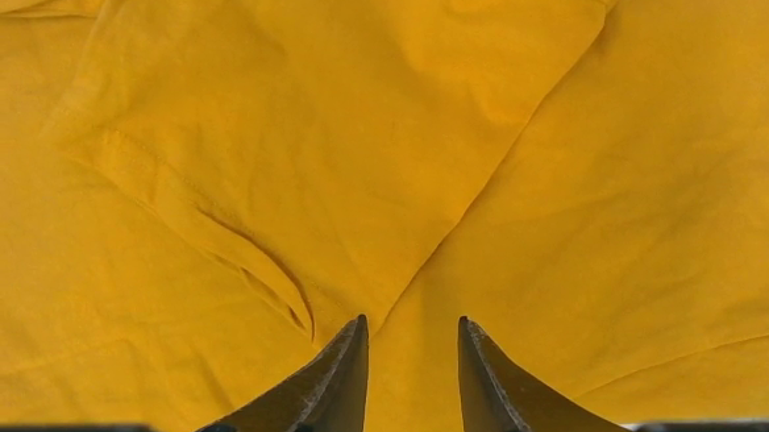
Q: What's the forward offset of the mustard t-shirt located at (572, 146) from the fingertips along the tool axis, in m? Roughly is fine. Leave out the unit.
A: 0.10
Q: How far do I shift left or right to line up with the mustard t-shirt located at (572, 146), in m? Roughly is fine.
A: right by 0.07
